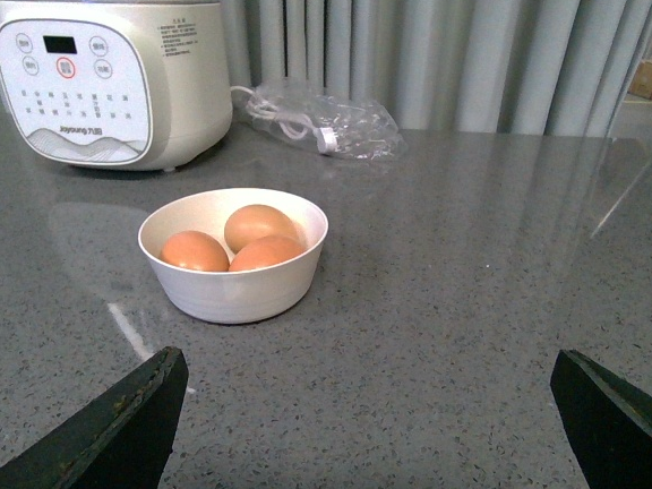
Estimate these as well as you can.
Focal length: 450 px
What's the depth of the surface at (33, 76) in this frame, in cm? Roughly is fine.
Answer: 42 cm
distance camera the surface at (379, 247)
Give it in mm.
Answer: 364 mm
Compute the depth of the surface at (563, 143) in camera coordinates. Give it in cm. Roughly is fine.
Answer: 64 cm
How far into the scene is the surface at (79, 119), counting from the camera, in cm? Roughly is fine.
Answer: 44 cm
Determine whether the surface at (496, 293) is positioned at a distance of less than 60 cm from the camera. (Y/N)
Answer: Y
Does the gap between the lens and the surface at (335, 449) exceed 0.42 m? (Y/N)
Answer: N
